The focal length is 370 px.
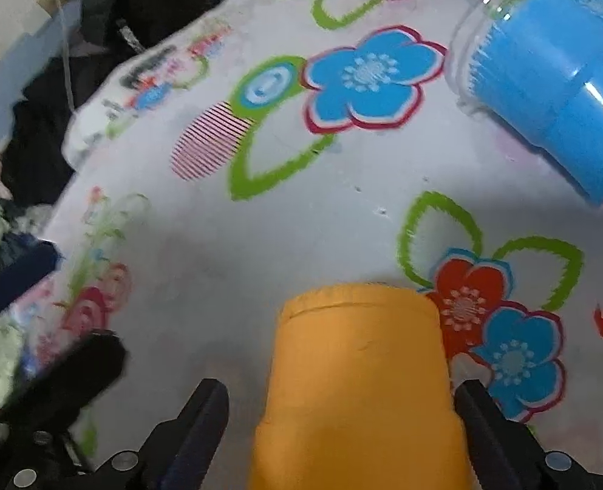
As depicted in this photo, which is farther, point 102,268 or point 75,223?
point 75,223

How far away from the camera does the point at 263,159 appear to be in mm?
201

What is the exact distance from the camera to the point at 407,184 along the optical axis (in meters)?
0.16

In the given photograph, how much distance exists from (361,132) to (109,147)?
0.22m

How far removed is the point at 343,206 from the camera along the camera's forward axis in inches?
6.67

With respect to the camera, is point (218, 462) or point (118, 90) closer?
point (218, 462)

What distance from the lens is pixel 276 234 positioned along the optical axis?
0.584ft

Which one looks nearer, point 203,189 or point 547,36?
point 547,36

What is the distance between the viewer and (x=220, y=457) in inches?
5.75

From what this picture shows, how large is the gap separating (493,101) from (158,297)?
0.19m

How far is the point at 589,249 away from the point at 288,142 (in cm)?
15.7

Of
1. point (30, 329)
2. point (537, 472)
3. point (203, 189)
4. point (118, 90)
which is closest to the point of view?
point (537, 472)

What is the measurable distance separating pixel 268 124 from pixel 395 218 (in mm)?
101

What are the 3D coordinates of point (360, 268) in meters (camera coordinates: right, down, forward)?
(0.024, 0.010, 0.154)

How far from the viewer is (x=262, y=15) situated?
27.7 cm

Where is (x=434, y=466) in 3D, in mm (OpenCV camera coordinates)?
(30, 50, 70)

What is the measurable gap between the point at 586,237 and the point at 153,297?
0.704 ft

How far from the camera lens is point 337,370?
86 millimetres

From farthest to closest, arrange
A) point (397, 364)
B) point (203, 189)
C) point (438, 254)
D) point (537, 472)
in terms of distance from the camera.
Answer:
point (203, 189) → point (438, 254) → point (397, 364) → point (537, 472)

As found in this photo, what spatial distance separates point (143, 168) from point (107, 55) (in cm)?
72.4

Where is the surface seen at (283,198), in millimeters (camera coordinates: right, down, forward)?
(-9, -23, 185)

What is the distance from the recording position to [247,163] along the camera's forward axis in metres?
0.20

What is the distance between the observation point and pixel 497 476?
2.58 inches
